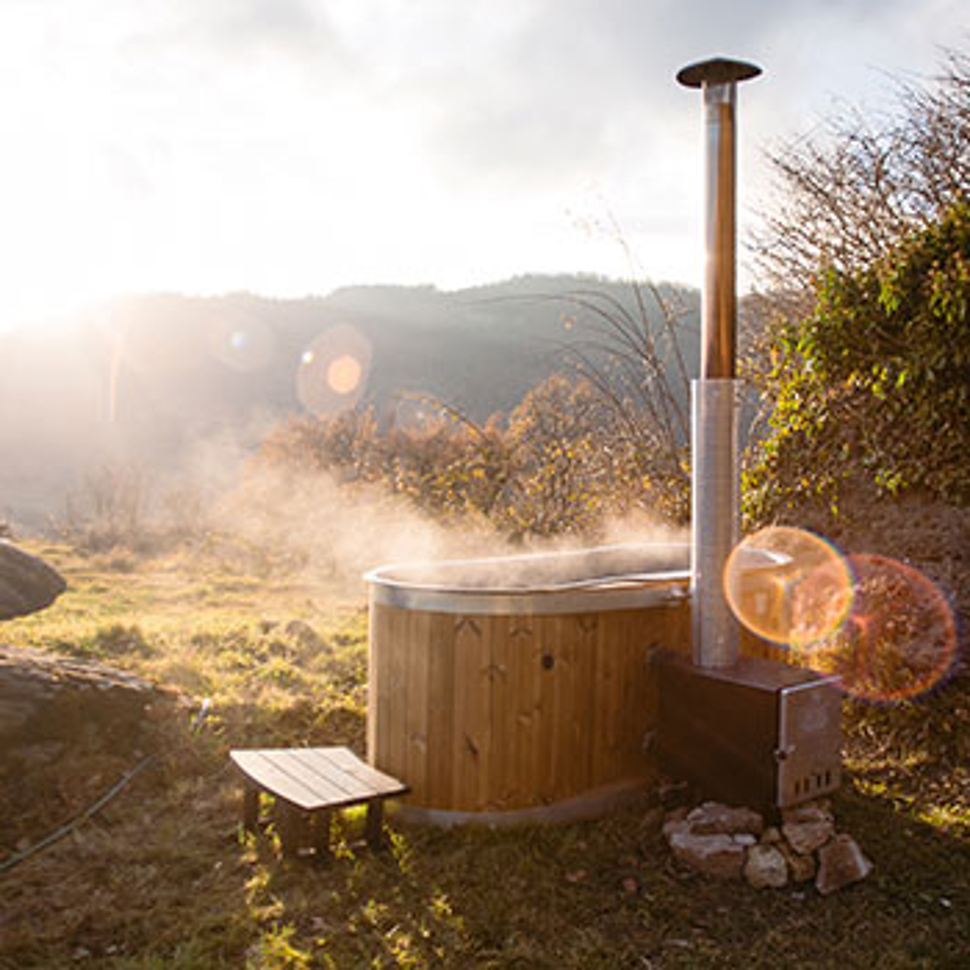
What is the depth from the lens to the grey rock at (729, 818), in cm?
408.0
